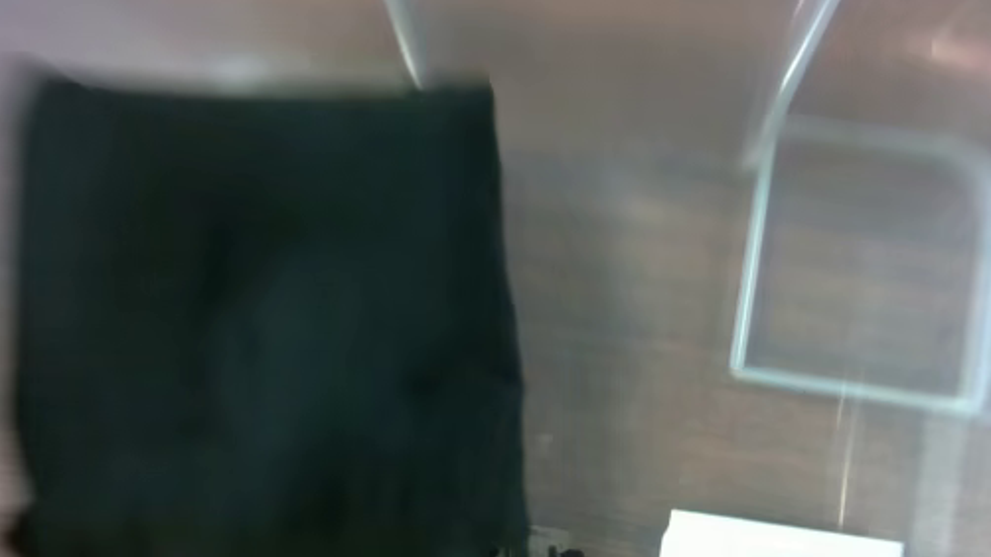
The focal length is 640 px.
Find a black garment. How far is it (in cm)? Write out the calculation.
Position in the image: (269, 376)
Edges: (16, 348), (516, 348)
Apparent span = 516 - 16 = 500 px
Actual span ≈ 10.7 cm
Depth = focal length × actual span / apparent span = 640 × 10.7 / 500 = 13.7 cm
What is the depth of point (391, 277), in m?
0.15
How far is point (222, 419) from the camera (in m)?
0.14
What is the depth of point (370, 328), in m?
0.14
